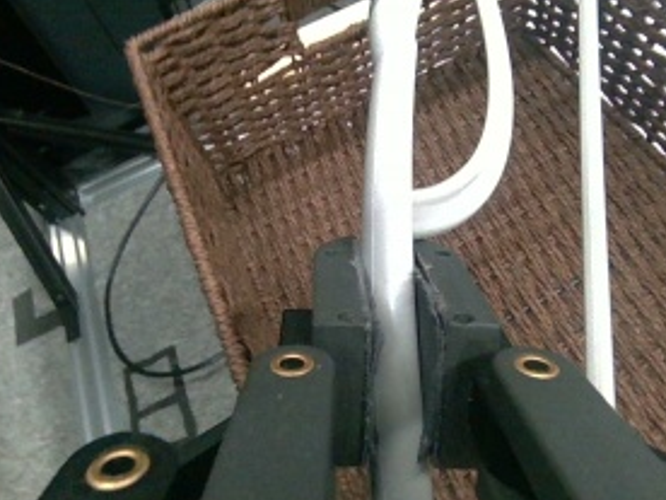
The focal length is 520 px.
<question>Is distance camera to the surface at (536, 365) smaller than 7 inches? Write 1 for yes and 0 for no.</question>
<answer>1</answer>
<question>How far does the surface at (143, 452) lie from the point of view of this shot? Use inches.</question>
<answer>2.4 inches</answer>
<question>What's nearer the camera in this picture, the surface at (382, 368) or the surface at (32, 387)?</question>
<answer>The surface at (382, 368)</answer>
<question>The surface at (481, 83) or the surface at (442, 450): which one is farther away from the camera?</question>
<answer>The surface at (481, 83)</answer>
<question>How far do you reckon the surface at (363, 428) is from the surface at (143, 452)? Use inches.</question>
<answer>1.4 inches</answer>
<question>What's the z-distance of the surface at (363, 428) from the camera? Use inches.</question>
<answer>3.3 inches</answer>
